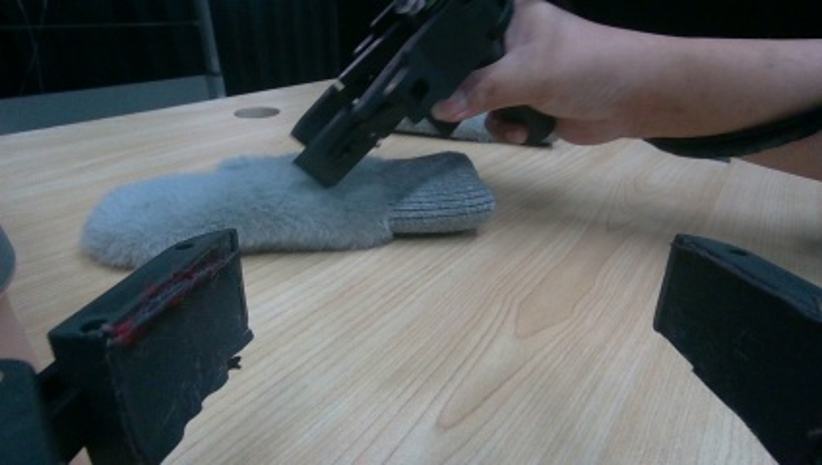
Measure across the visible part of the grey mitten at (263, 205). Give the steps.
Real span ≈ 21.8 cm
Edge pixels: (87, 219), (487, 188)
Span in the image = √((487 - 87)² + (219 - 188)²) = 401 px
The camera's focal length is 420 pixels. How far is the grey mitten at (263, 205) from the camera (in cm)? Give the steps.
Distance from the camera = focal length · real span / span in the image = 420 · 21.8 / 401 = 22.8 cm
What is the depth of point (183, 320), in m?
0.068
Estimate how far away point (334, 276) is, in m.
0.221
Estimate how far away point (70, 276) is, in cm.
21.0
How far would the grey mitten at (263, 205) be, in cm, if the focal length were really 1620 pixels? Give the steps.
Distance from the camera = focal length · real span / span in the image = 1620 · 21.8 / 401 = 88.1 cm
